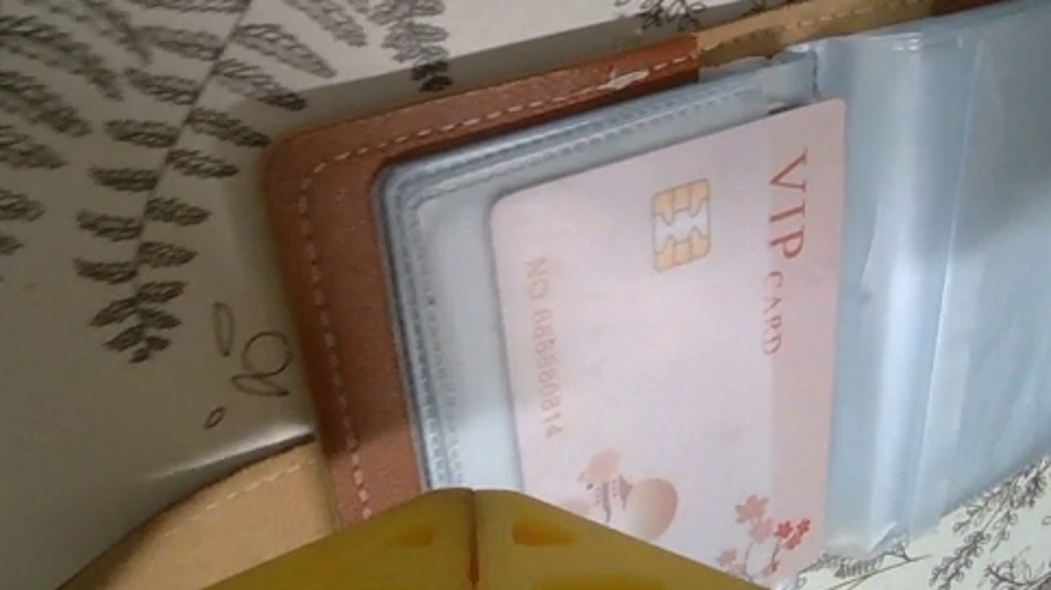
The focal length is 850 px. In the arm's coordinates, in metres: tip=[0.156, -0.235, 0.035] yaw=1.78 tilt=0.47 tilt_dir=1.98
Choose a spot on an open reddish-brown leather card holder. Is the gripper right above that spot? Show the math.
Open reddish-brown leather card holder: at (325, 325)
Spot straight below the gripper: (411, 443)
Error right in the picture ≈ -0.009 m
Error up in the picture ≈ 0.017 m
Picture right, in the arm's axes = (cos(yaw), sin(yaw)) = (cos(1.78), sin(1.78)) = (-0.208, 0.978)
Picture up, in the arm's axes = (-sin(yaw), cos(yaw)) = (-0.978, -0.208)
Move = error right × picture right + error up × picture up = -0.009 × (-0.208, 0.978) + 0.017 × (-0.978, -0.208) = (-0.015, -0.012) m
Target = tip + move = (0.156, -0.235) + (-0.015, -0.012) = (0.141, -0.247) m
Distance to move = √((-0.015)² + (-0.012)²) = 0.019 m
Lined up (within 0.02 m)? 0.019 < 0.02, so yes
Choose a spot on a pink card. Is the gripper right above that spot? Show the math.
Pink card: at (669, 349)
Spot straight below the gripper: (411, 443)
Error right in the picture ≈ 0.037 m
Error up in the picture ≈ 0.005 m
Picture right, in the arm's axes = (cos(yaw), sin(yaw)) = (cos(1.78), sin(1.78)) = (-0.208, 0.978)
Picture up, in the arm's axes = (-sin(yaw), cos(yaw)) = (-0.978, -0.208)
Move = error right × picture right + error up × picture up = 0.037 × (-0.208, 0.978) + 0.005 × (-0.978, -0.208) = (-0.013, 0.035) m
Target = tip + move = (0.156, -0.235) + (-0.013, 0.035) = (0.143, -0.200) m
Distance to move = √((-0.013)² + 0.035²) = 0.037 m
Lined up (within 0.02 m)? 0.037 ≥ 0.02, so no
